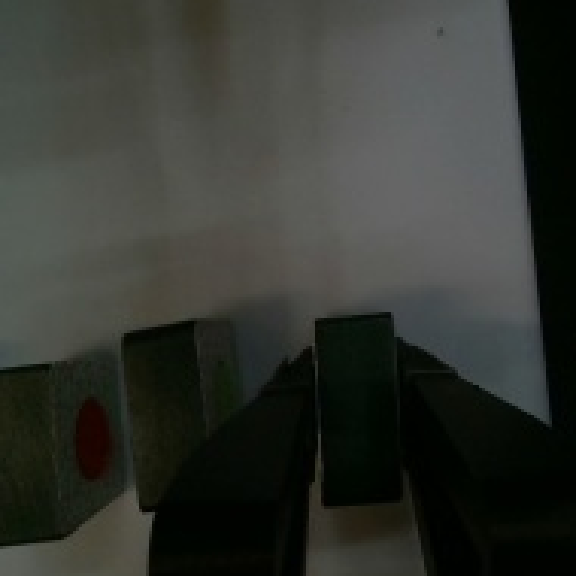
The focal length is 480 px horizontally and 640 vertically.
Input: Where along the depth axis is the surface at [122, 177], counting from the camera (cm)? Answer in JSON.
Output: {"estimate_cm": 17.5}
Input: the surface at [483, 174] vs the surface at [16, 40], which is further away
Answer in JSON.
Output: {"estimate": "surface at [16, 40]"}
Input: Tell me the distance from the viewpoint to the surface at [495, 153]. Use cm. Answer in JSON.
Output: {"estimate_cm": 15.5}
Input: From the camera, how far is the surface at [216, 13] (cm)? Answer in JSON.
Output: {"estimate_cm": 17.2}
Input: Report the depth value at the surface at [304, 128]. Use cm. Answer in JSON.
Output: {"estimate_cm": 16.5}
Input: depth of the surface at [319, 522]
Use cm. Answer in JSON.
Output: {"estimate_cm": 15.8}
